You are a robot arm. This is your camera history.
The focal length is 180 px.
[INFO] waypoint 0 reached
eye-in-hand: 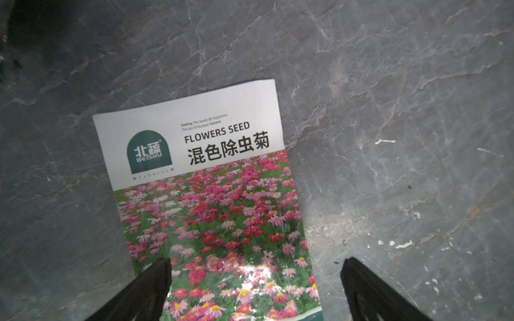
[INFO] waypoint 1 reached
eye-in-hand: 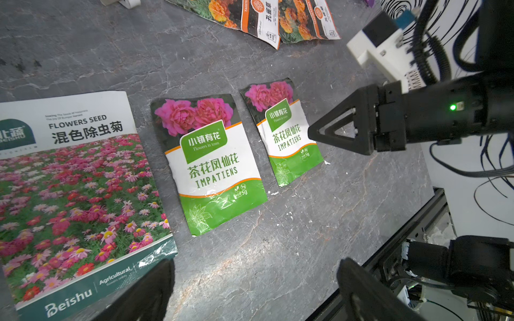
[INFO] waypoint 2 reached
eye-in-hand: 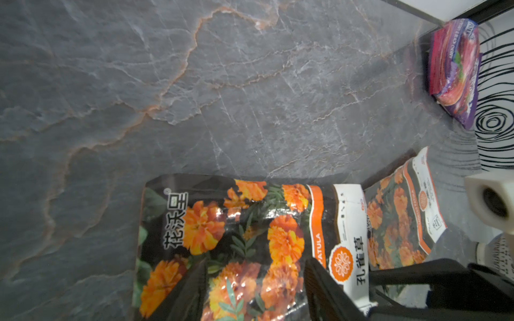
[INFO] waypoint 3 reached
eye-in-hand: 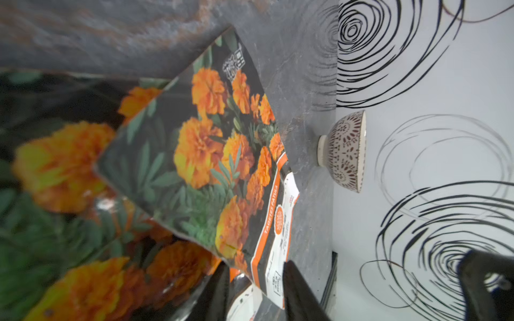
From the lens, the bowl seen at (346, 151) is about 0.23 m away.
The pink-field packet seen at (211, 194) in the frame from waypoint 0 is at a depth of 0.12 m.
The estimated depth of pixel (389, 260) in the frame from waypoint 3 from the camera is 0.43 m.
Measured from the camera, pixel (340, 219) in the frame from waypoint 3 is 0.47 m away.
